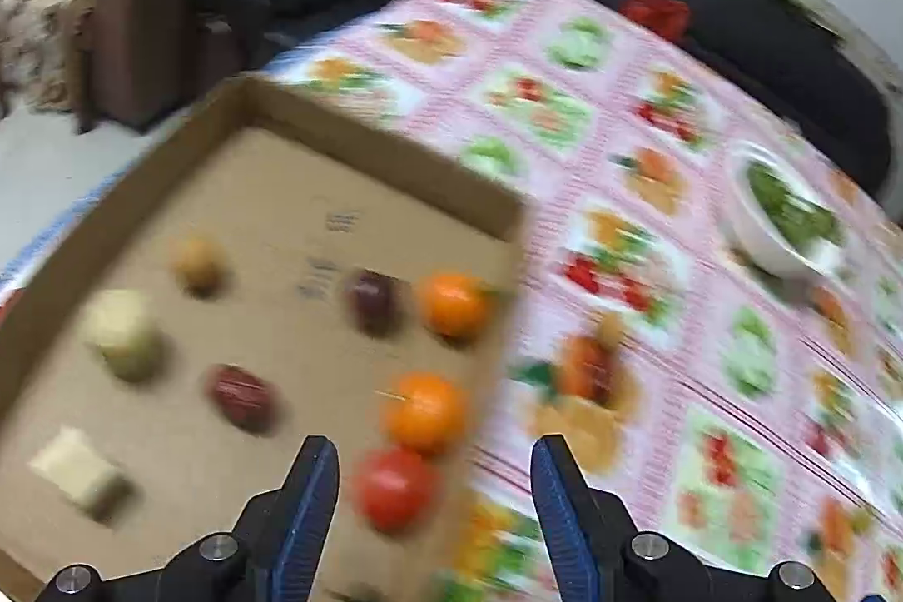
The true width of the red tomato near (396, 481) is 1.3 inches.
In terms of distance to the camera, between the red tomato near (396, 481) and the cardboard tray near (308, 196) the larger belongs to the cardboard tray.
